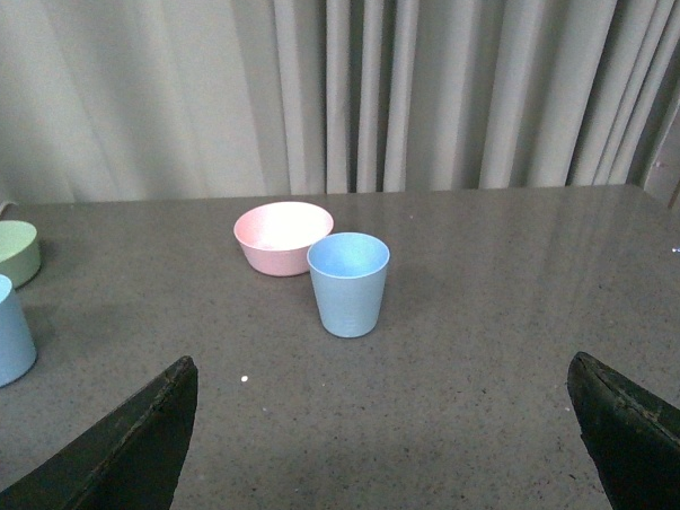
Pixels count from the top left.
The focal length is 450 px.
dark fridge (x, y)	not found
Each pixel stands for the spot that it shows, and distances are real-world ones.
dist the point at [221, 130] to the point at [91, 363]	15.3 in
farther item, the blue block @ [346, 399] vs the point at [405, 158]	no blue block visible
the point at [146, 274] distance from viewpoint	21.3 in
